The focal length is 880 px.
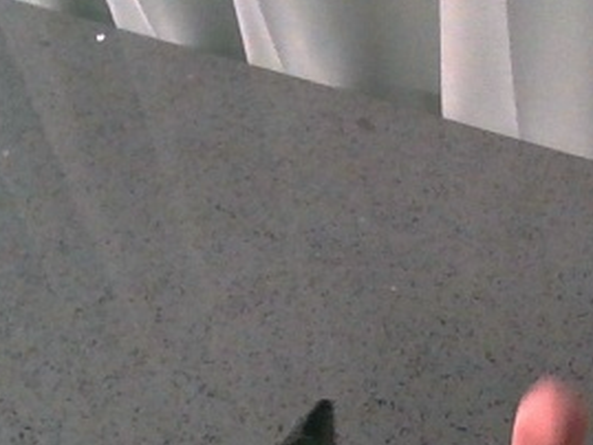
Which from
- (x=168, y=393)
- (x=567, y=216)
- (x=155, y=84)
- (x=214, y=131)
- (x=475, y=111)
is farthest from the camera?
(x=155, y=84)

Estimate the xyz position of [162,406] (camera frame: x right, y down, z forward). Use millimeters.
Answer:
(-60, 84, 412)

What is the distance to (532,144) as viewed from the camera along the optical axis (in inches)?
19.98

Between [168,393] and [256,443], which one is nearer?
[256,443]

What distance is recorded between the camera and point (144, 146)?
0.578 meters

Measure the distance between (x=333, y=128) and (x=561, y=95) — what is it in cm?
14.8

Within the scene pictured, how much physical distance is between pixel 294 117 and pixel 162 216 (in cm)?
11.5

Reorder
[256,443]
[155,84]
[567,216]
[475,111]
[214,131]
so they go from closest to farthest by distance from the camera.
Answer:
[256,443] → [567,216] → [475,111] → [214,131] → [155,84]

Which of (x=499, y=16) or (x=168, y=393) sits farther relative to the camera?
(x=499, y=16)

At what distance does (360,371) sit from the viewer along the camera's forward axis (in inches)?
15.99

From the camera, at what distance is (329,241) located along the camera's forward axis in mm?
479

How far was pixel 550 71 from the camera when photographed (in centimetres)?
46.7

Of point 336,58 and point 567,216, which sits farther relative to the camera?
point 336,58

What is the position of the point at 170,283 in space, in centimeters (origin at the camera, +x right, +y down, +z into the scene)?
(-6.5, 3.2, 47.5)

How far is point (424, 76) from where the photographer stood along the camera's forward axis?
564mm

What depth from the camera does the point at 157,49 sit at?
674 millimetres

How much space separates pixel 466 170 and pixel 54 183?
25.4 centimetres

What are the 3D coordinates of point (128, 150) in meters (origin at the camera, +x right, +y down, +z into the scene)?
(-0.105, -0.045, 0.577)

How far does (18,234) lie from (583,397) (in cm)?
33.4

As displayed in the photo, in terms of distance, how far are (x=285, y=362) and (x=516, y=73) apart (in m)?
0.204

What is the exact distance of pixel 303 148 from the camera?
1.804 ft

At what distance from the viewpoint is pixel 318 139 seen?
553mm

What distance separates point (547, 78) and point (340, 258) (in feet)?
0.496
